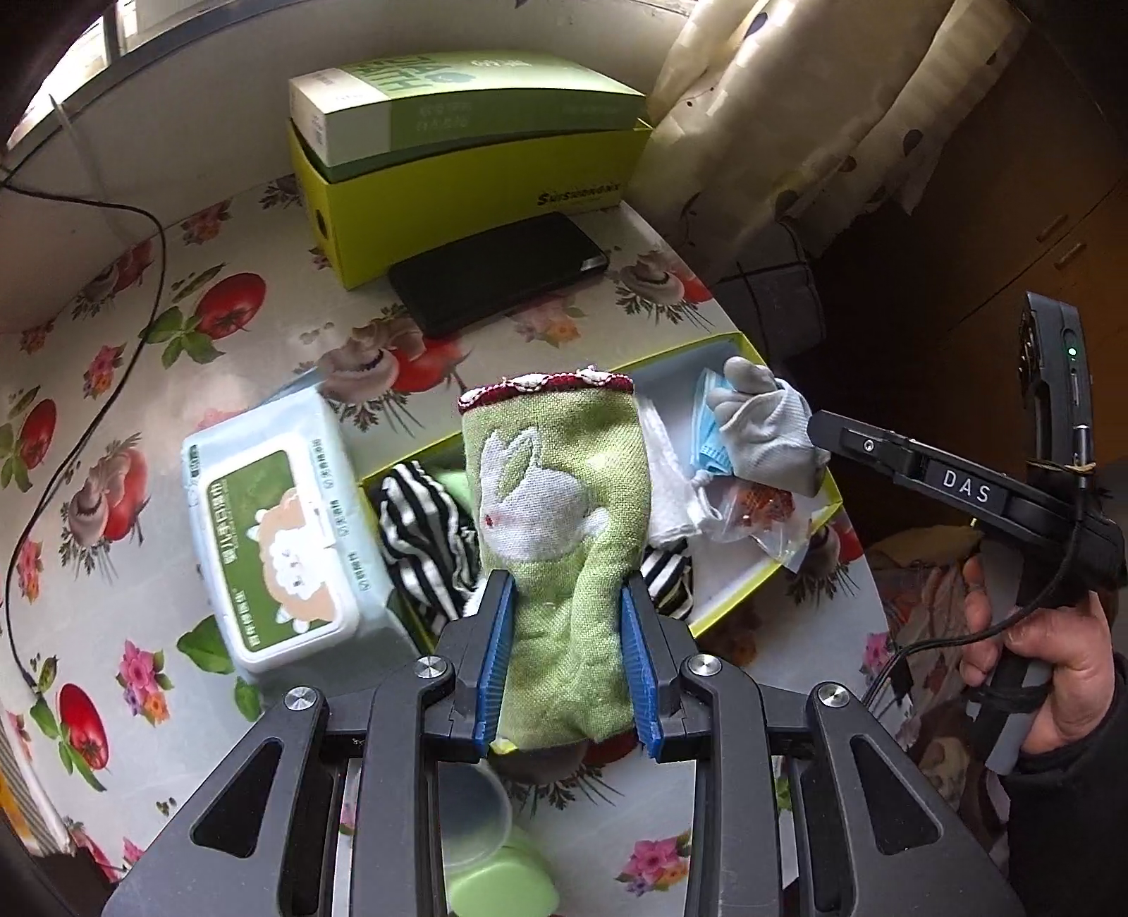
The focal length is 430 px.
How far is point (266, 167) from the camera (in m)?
0.263
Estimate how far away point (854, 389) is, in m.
0.808
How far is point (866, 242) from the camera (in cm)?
61.1
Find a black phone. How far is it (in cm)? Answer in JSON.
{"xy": [456, 284], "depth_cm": 28.3}
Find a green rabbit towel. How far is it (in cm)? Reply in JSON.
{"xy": [554, 447], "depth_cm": 11.9}
